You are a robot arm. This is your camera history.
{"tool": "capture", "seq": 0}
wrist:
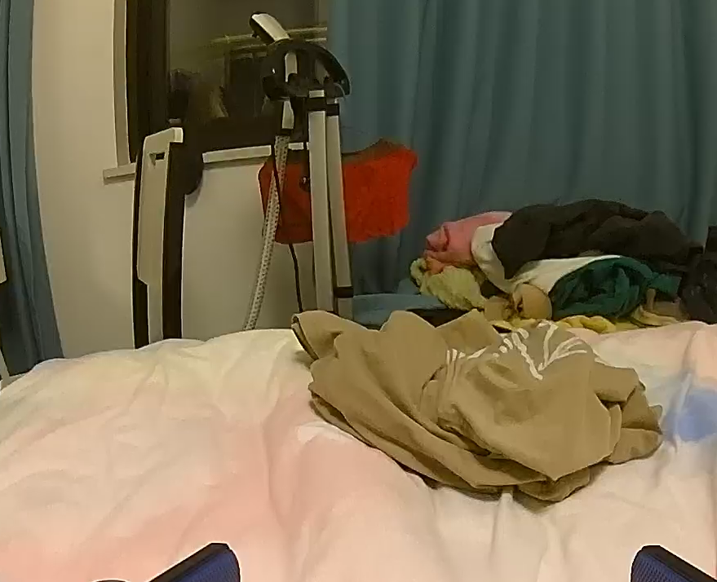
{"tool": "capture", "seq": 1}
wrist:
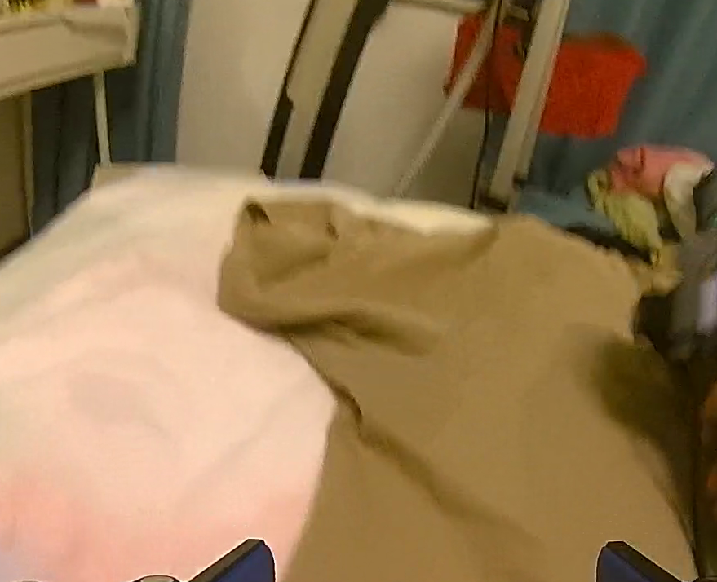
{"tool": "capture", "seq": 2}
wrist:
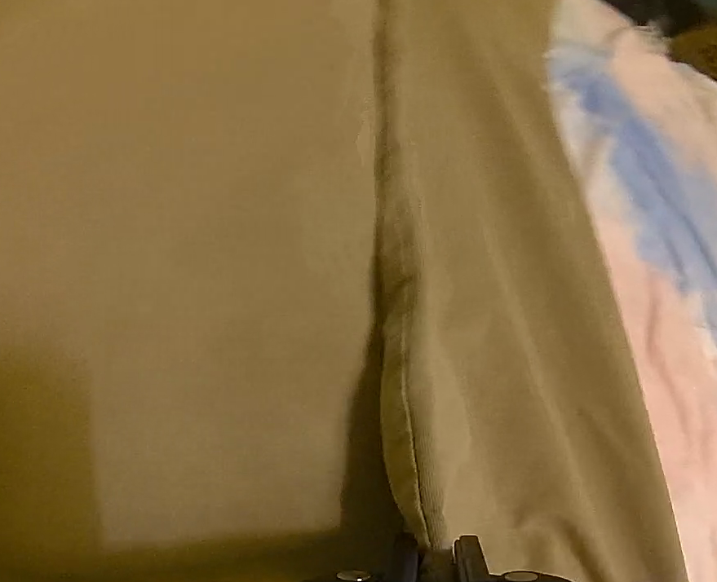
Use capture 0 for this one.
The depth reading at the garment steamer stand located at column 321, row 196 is 1.14 m.
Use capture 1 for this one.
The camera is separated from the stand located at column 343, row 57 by 0.97 m.
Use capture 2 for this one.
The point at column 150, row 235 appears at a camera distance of 0.18 m.
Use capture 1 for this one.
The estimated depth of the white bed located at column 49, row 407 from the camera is 0.26 m.
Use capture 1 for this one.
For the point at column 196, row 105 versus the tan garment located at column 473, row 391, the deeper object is the point at column 196, row 105.
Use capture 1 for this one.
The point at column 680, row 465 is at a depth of 0.26 m.
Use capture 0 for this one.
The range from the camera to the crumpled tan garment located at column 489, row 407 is 0.43 m.
